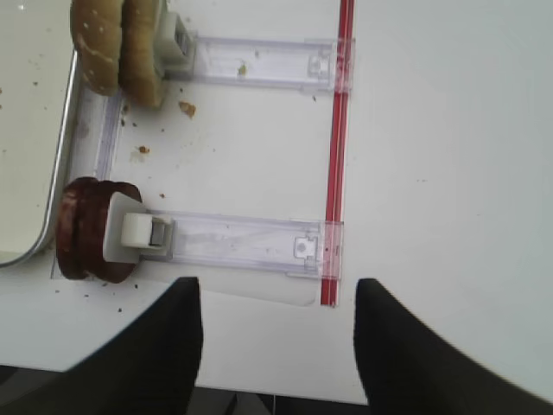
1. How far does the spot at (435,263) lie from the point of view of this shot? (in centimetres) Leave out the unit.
28.2
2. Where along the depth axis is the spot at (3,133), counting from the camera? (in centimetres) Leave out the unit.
30.5
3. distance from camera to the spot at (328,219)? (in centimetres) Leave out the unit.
28.8
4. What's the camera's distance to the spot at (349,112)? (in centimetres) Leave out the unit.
30.2
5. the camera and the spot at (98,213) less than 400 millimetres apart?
Yes
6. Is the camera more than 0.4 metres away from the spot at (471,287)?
No
